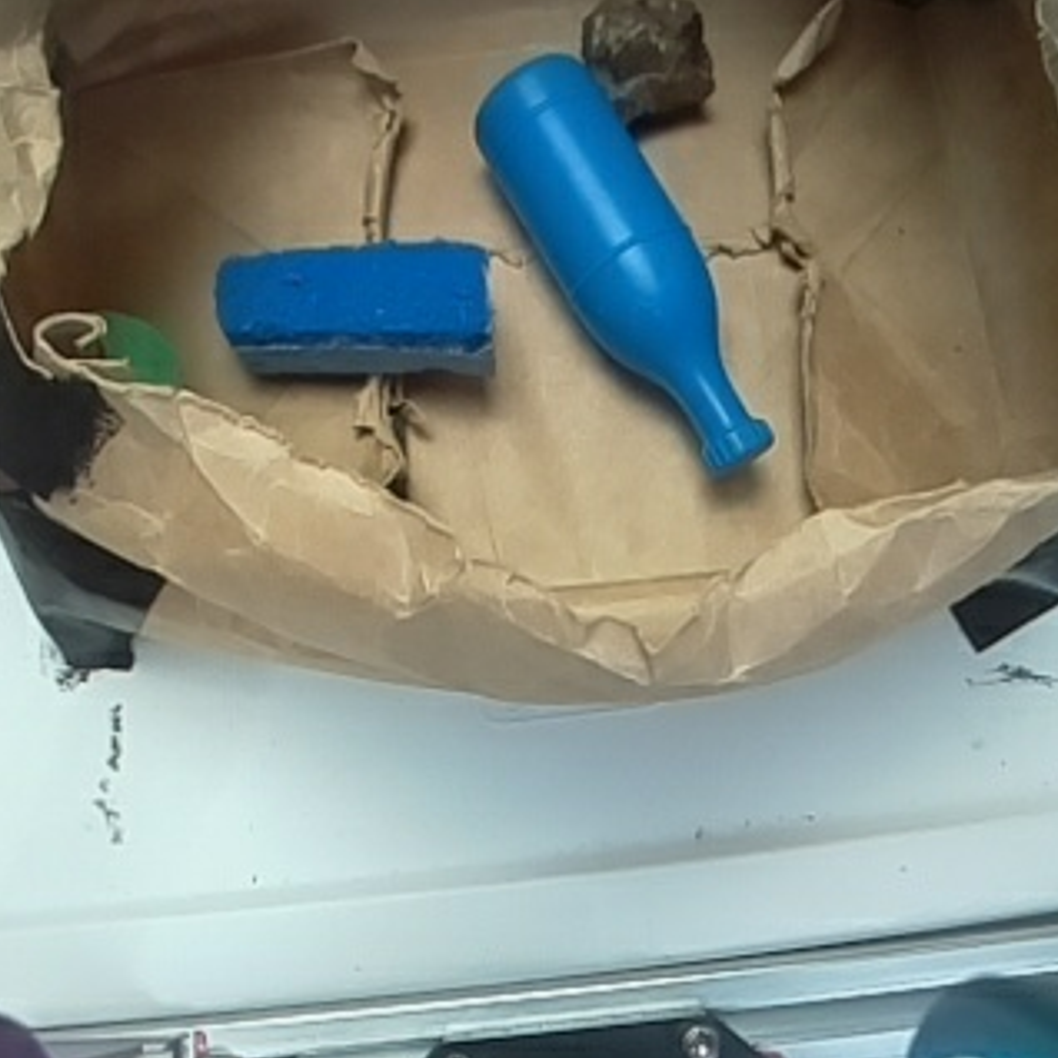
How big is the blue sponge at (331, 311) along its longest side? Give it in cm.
Approximately 6.7 centimeters.
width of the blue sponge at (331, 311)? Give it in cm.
Approximately 2.9 centimeters.
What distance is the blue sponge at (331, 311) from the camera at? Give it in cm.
Approximately 25.6 centimeters.
